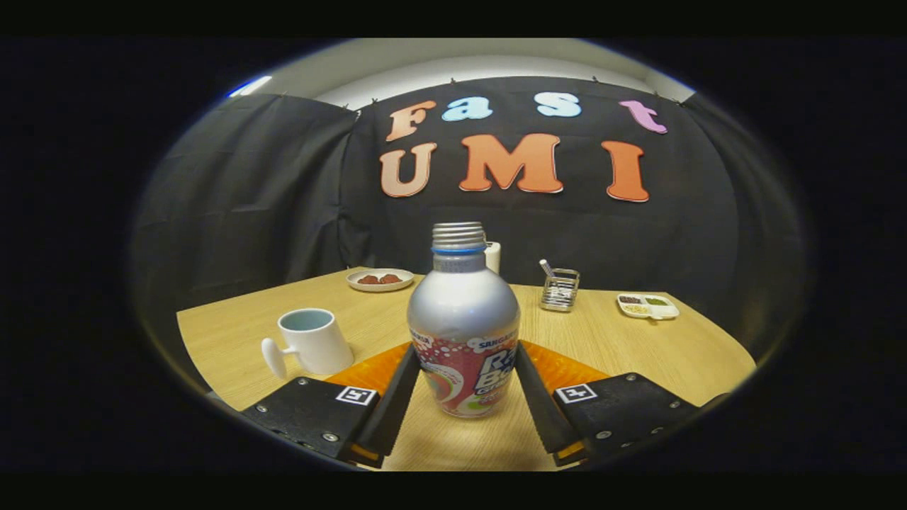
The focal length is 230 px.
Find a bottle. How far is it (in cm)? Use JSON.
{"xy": [464, 329], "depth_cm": 10.3}
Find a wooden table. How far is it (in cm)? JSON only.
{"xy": [623, 346], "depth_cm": 32.5}
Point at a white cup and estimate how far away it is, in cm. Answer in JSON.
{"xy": [312, 341], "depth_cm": 22.7}
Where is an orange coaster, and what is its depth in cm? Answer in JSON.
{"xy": [368, 372], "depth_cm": 10.2}
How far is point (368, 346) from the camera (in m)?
0.349
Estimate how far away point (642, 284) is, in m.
0.668
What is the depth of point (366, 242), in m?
0.999
